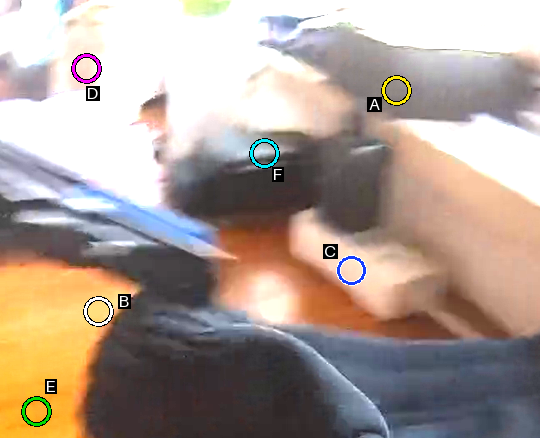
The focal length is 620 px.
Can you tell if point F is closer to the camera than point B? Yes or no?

no

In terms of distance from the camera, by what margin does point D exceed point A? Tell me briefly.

Approximately 28.7 centimetres.

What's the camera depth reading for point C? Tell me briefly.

40.4 centimetres, roughly.

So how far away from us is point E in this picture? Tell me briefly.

About 29.9 centimetres from the camera.

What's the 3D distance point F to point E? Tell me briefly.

Straight line: 27.8 centimetres.

